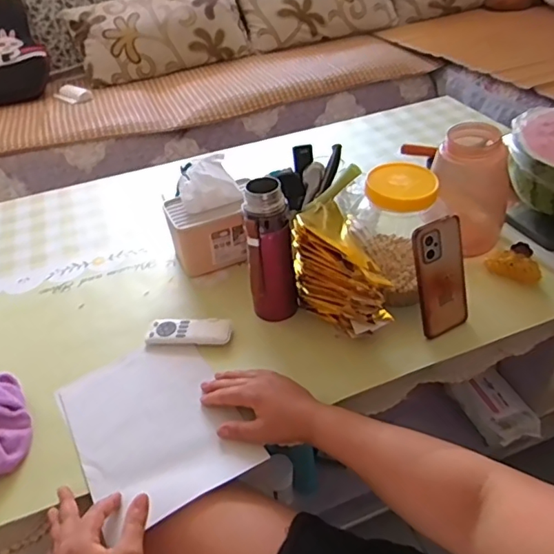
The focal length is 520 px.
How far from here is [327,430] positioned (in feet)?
1.908

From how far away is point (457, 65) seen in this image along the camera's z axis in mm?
1786

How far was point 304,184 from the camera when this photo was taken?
0.870m

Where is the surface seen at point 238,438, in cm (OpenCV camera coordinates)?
(-4.6, 18.9, 61.2)

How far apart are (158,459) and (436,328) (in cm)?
40.5

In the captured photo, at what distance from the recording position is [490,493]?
0.463 m

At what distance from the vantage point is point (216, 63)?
6.483 feet

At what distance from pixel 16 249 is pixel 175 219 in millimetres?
357

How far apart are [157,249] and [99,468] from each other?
442 mm

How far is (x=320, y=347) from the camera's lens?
0.737 m

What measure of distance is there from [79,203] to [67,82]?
104.7cm

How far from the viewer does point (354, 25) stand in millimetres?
2129

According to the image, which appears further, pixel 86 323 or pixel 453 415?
pixel 453 415

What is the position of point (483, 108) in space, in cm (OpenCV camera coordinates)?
(69.4, -56.7, 172.4)

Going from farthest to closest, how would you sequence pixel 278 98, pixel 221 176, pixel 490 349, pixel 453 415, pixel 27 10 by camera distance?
pixel 27 10 > pixel 278 98 > pixel 453 415 > pixel 221 176 > pixel 490 349

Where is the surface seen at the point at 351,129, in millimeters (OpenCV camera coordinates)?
(190, -376, 1302)

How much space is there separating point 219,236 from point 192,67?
132.6cm

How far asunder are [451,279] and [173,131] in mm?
1140

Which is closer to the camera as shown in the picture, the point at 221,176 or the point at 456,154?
the point at 456,154

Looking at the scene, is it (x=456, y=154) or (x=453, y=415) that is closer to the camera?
(x=456, y=154)

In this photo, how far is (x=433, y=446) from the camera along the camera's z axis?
1.732 ft

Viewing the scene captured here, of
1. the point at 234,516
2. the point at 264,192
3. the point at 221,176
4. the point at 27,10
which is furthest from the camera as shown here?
the point at 27,10

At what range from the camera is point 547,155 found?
82.6 cm
